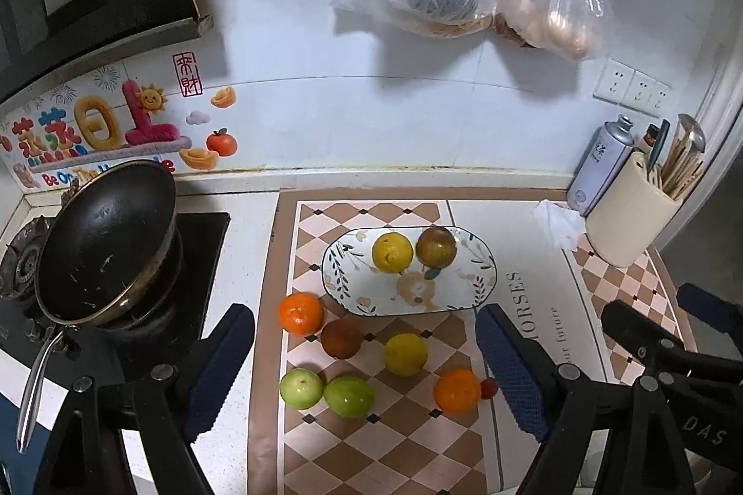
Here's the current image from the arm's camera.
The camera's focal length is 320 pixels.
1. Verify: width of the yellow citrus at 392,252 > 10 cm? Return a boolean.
False
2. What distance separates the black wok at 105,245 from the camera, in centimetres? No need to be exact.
Estimated at 42 cm.
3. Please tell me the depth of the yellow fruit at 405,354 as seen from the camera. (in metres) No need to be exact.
Looks like 0.36 m.
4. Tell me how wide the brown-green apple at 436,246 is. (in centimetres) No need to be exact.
Around 6 cm across.
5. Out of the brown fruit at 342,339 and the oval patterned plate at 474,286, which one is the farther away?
That's the oval patterned plate.
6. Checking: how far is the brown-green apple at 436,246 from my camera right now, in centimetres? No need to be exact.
Approximately 46 cm.
